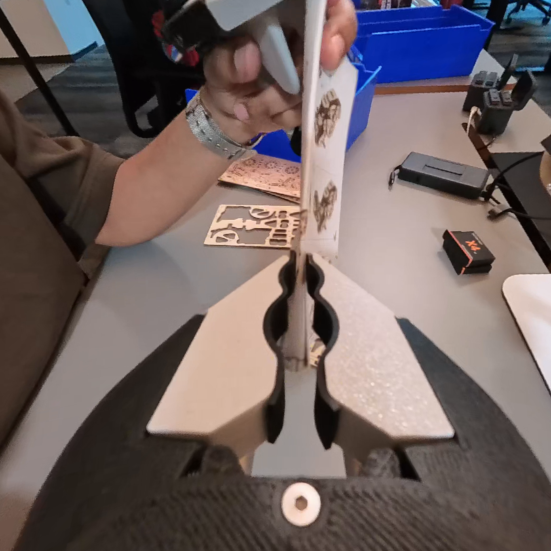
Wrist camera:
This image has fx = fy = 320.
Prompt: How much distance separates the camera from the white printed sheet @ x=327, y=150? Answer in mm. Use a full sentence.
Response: The white printed sheet @ x=327, y=150 is at a depth of 161 millimeters.

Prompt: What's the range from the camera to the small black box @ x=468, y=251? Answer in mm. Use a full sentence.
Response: From the viewpoint of this photo, the small black box @ x=468, y=251 is 364 millimeters away.

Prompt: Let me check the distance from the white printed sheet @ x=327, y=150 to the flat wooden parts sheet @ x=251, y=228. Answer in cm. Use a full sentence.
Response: The direct distance between the white printed sheet @ x=327, y=150 and the flat wooden parts sheet @ x=251, y=228 works out to 31.4 centimeters.

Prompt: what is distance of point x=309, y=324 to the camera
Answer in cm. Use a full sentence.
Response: Relative to the camera, point x=309, y=324 sits at a depth of 15.3 centimeters.

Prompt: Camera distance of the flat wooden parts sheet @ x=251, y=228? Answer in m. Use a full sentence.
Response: The range from the camera to the flat wooden parts sheet @ x=251, y=228 is 0.469 meters.

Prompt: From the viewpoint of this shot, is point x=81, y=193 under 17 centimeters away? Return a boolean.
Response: false

